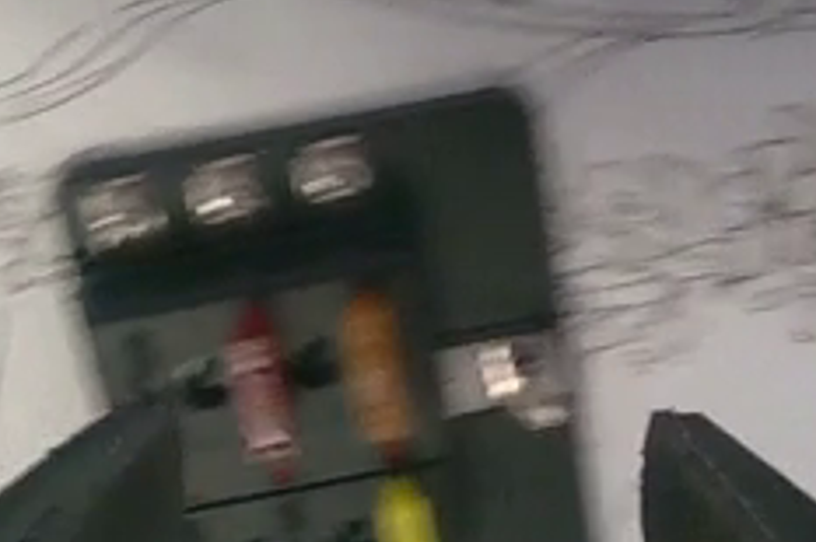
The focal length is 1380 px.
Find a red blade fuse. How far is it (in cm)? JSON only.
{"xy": [253, 354], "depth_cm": 18.8}
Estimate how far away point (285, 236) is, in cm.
19.8
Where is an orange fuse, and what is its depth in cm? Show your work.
Location: (376, 389)
Opposite edges: (360, 292), (390, 461)
Apparent size = √((390 - 360)² + (461 - 292)²) = 172 px
Real size ≈ 2.5 cm
Distance from the camera = focal length × real size / apparent size = 1380 × 2.5 / 172 = 20.1 cm
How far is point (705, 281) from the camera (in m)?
0.216
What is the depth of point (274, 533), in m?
0.201
